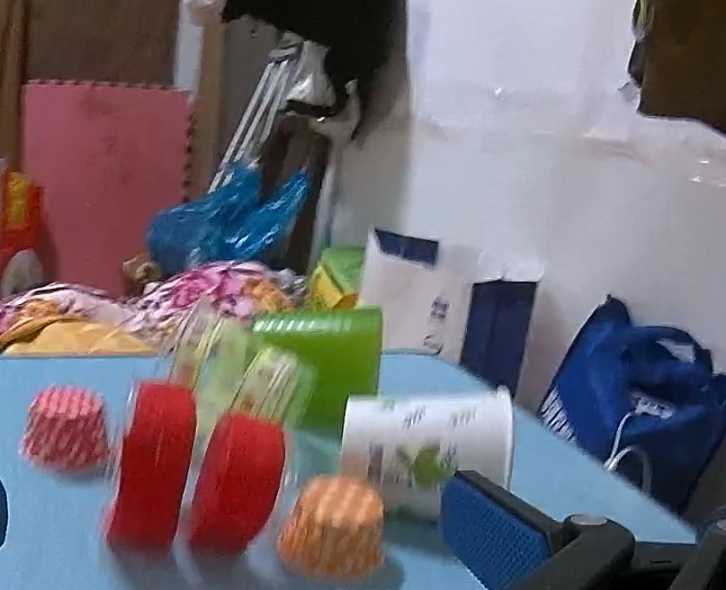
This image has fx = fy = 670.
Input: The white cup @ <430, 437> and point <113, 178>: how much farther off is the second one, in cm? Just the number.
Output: 224.6
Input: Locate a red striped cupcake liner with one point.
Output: <67, 428>
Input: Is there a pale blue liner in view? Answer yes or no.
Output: no
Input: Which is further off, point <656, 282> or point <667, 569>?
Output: point <656, 282>
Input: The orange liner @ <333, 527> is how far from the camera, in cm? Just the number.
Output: 26.1
